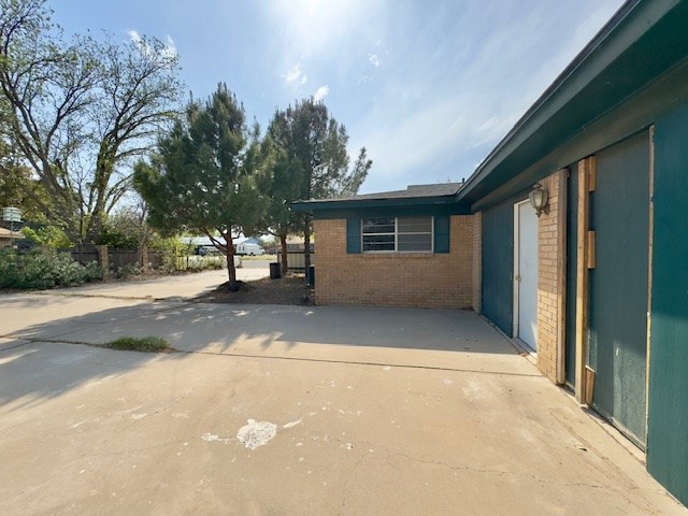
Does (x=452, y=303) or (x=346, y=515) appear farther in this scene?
(x=452, y=303)

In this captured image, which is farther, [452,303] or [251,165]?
[251,165]

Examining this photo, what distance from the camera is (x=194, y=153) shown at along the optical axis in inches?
366

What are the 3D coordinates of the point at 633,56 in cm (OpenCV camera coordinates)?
(186, -130, 192)

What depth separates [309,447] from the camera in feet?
7.74

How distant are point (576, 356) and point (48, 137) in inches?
910

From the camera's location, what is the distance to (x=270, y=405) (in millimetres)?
3014

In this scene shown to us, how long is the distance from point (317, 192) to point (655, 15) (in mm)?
11993

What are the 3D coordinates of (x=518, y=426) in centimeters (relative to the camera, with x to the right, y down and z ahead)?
(153, 148, 262)

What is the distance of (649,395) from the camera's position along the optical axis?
6.70ft

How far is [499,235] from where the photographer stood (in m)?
5.59

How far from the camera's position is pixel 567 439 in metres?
2.43

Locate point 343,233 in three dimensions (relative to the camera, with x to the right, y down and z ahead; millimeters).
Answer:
(-14, -650, 8008)

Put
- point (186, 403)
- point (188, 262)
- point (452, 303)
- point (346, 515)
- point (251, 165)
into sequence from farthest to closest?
point (188, 262) → point (251, 165) → point (452, 303) → point (186, 403) → point (346, 515)

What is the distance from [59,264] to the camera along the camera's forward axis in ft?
41.2

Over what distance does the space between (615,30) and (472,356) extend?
374 centimetres

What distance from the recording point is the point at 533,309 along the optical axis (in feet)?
14.4

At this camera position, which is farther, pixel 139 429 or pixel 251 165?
pixel 251 165

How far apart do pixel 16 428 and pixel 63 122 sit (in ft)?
65.1

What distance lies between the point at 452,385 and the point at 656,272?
2.13 meters

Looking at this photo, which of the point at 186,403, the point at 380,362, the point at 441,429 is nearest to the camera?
the point at 441,429

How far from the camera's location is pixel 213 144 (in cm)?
964

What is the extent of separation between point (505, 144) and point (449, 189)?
4.65 metres
